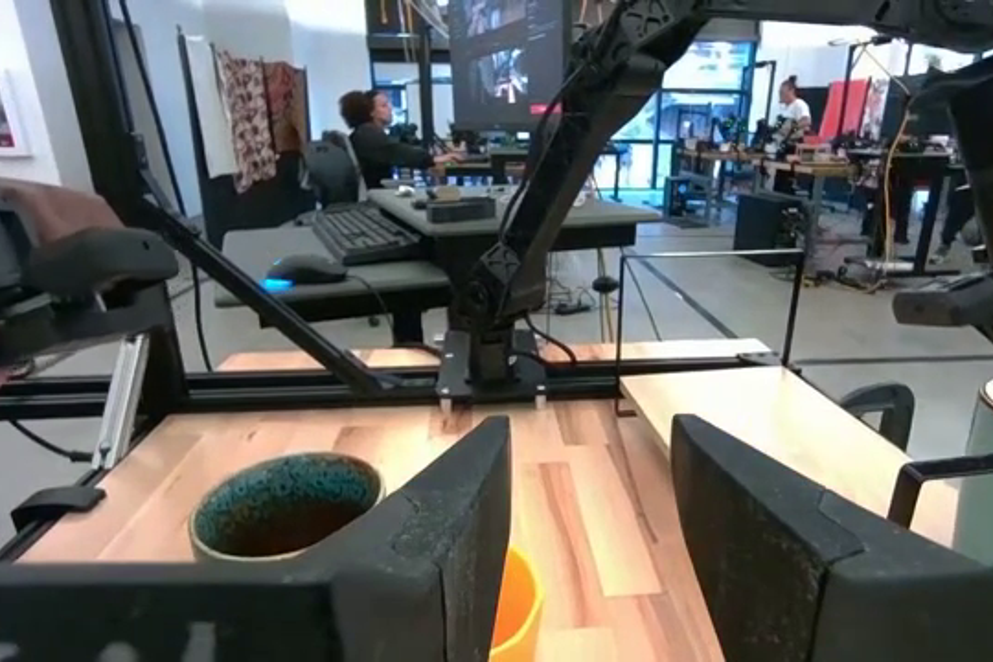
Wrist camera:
Question: For a straight-on approach to the mug at <295, 497>, what lateral and vertical repositioning does the gripper need first, in meters? Answer in a sentence.
Answer: Move the gripper 0.163 m left and 0.168 m down.

Question: The mug at <295, 497>: still ahead of the fingertips after they advance 0.3 m in the direction they face? Write 1 for yes and 0 for no.
Answer: 0

